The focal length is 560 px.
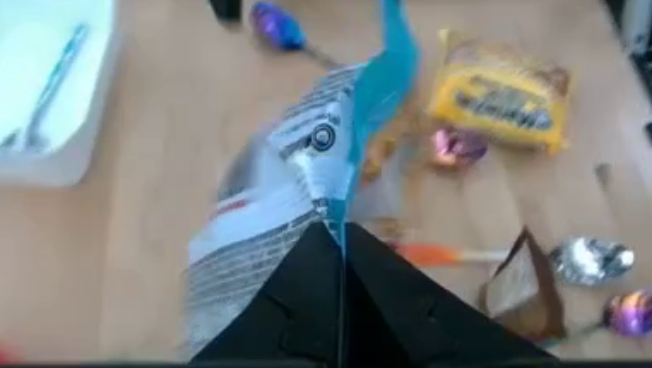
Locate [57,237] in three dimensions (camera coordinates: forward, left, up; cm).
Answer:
(46.2, 23.1, -4.6)

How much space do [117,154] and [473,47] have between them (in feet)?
1.226

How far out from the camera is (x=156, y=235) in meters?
0.477

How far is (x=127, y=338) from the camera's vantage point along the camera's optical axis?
1.437ft

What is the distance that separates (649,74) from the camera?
25.43 inches

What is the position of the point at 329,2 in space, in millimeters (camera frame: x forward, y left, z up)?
(623, -3, 207)

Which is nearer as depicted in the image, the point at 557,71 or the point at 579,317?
the point at 579,317

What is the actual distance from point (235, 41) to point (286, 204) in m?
0.499

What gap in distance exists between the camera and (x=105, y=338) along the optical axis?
43.5 centimetres

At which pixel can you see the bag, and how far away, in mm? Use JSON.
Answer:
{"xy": [298, 180], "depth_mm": 114}

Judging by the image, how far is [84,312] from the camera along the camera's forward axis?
17.35 inches

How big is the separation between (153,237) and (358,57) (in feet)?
0.937

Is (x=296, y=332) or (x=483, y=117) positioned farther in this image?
(x=483, y=117)

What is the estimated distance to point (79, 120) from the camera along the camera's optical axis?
44.1 centimetres

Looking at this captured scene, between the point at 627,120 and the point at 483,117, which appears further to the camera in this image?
the point at 627,120

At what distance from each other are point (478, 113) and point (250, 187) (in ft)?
1.516

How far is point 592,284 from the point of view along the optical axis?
1.675 ft

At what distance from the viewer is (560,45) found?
2.122 feet
